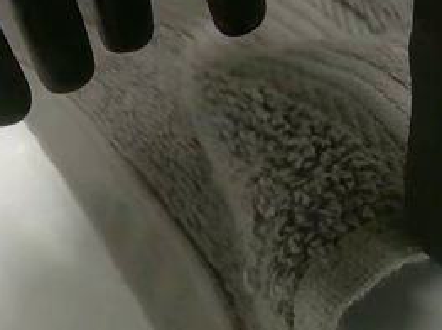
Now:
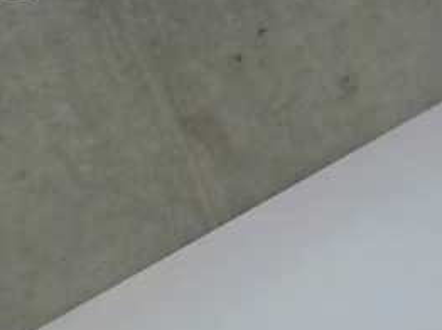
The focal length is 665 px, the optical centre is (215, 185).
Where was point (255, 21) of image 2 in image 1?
out of view
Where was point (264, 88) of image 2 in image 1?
out of view
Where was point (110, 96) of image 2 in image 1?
out of view
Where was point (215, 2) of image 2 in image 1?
out of view
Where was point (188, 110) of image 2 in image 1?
out of view
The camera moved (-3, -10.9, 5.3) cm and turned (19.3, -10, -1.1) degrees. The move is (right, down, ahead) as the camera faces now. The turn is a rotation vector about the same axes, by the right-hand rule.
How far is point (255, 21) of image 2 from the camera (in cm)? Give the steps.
Match in image 1: out of view, so can't triangulate
Depth ≈ 70.6 cm
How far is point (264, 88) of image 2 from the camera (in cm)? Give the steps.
Match in image 1: out of view, so can't triangulate
Depth ≈ 71.7 cm
